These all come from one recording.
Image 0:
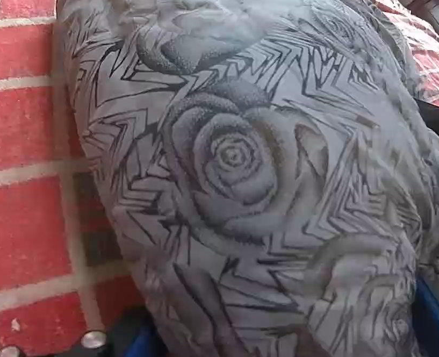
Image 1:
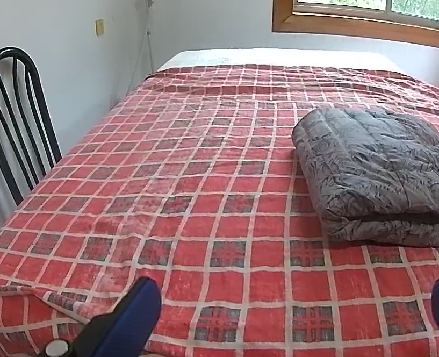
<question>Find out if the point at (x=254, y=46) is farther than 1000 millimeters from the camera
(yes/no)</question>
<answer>yes</answer>
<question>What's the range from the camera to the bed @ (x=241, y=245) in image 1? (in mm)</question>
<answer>Somewhere near 377 millimeters.</answer>
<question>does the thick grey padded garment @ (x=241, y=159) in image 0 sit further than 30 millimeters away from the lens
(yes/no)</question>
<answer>yes</answer>
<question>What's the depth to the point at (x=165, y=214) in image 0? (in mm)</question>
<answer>I'd estimate 82 millimeters.</answer>
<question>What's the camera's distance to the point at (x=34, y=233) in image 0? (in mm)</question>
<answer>Looks like 121 millimeters.</answer>
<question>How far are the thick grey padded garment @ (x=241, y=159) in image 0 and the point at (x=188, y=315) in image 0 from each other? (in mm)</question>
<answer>~41 millimeters</answer>
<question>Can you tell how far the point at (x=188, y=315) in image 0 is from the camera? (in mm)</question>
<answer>Estimated at 79 millimeters.</answer>
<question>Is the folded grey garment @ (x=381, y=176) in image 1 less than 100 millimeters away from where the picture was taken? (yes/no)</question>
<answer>no</answer>
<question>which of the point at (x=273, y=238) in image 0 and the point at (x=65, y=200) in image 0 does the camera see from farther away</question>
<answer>The point at (x=65, y=200) in image 0 is deeper.</answer>
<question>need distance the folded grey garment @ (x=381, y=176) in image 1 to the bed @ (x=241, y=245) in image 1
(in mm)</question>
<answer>Straight line: 179 millimeters.</answer>
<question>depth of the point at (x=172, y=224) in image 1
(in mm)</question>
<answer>It's about 432 millimeters away.</answer>
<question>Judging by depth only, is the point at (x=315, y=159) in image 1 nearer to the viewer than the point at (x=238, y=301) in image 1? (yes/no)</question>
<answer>no</answer>
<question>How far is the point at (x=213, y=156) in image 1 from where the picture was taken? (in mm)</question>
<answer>It's roughly 584 millimeters from the lens.</answer>
